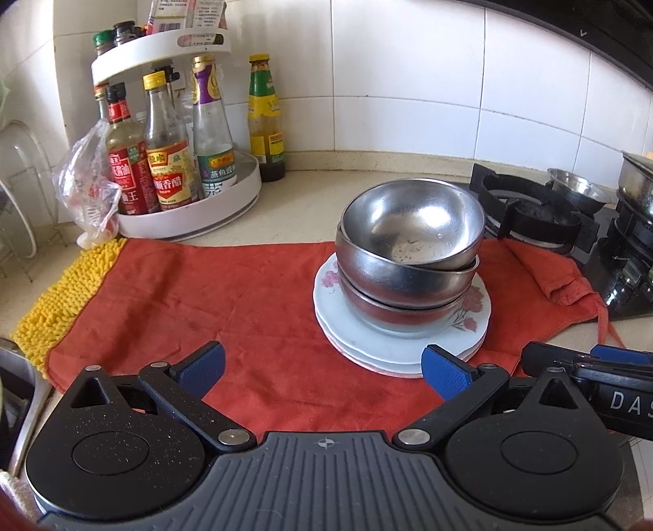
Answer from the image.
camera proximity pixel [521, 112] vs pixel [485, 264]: pixel [485, 264]
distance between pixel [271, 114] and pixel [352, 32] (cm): 24.1
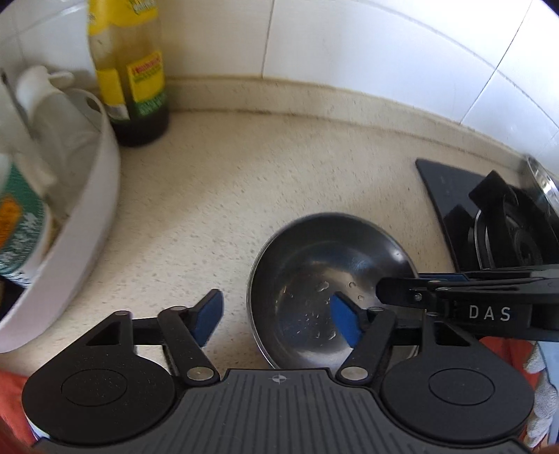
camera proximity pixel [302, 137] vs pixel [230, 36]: pixel [230, 36]
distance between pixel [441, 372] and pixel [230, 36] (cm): 31.1
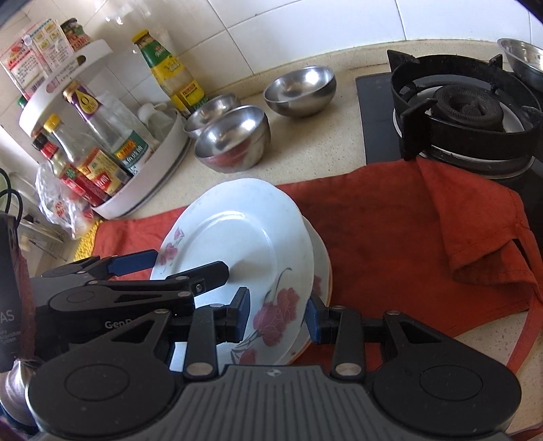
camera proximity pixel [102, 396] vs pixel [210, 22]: pixel [102, 396]
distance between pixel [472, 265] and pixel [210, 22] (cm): 55.9
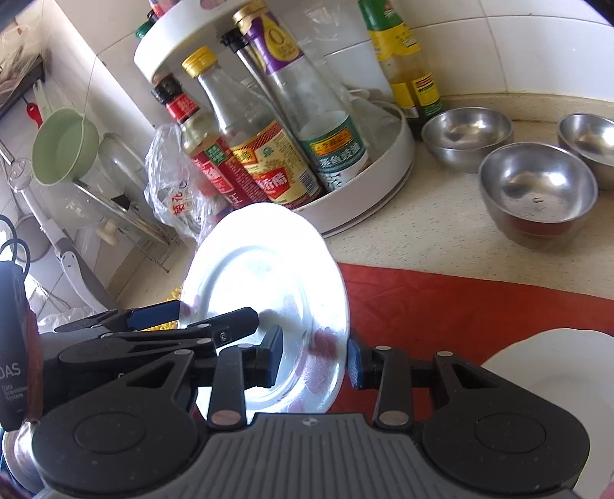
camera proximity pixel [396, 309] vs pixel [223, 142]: pixel [396, 309]
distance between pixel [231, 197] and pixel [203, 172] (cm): 4.7
